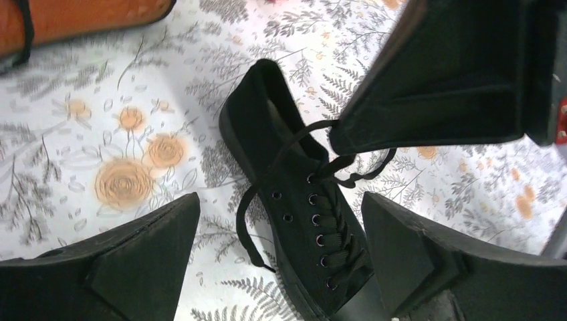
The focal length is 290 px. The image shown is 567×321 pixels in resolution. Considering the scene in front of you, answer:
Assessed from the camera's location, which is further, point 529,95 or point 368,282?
point 368,282

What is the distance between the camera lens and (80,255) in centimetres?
6.8

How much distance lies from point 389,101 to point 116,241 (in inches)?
4.63

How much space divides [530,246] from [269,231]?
427 mm

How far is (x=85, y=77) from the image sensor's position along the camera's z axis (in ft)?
0.764

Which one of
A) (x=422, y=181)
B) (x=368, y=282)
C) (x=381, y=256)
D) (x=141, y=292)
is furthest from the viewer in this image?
(x=422, y=181)

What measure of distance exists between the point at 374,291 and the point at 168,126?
0.734ft

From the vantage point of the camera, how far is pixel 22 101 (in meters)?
0.209

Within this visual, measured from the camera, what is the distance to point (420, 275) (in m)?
0.086

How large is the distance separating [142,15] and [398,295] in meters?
0.276

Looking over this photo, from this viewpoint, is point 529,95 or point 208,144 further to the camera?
point 208,144

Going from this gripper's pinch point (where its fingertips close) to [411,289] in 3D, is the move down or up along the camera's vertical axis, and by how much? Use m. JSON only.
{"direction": "down", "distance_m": 0.022}

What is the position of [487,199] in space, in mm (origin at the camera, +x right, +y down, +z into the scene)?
(301, 53, 422)

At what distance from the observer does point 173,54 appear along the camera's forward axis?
0.275 meters

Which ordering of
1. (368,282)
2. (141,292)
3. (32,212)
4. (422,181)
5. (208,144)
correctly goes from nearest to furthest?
1. (141,292)
2. (32,212)
3. (368,282)
4. (208,144)
5. (422,181)

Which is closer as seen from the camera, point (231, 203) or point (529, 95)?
point (529, 95)

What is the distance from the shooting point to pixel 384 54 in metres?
0.124

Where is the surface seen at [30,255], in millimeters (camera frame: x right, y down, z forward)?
(-164, 59, 183)

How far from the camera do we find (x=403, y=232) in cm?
9.8

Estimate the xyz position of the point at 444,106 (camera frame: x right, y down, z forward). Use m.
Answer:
(0.070, -0.025, 0.125)

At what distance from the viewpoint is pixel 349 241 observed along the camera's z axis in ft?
0.772

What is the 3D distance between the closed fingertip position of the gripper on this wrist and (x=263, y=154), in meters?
0.086

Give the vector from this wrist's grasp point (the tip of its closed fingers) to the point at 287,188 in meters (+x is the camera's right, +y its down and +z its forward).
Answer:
(0.004, 0.001, 0.076)

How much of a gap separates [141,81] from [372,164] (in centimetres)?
25.8

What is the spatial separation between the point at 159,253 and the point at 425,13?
0.419 ft

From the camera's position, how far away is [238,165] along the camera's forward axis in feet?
0.875

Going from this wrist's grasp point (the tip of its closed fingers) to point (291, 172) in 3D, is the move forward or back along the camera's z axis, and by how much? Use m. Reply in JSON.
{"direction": "forward", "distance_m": 0.074}
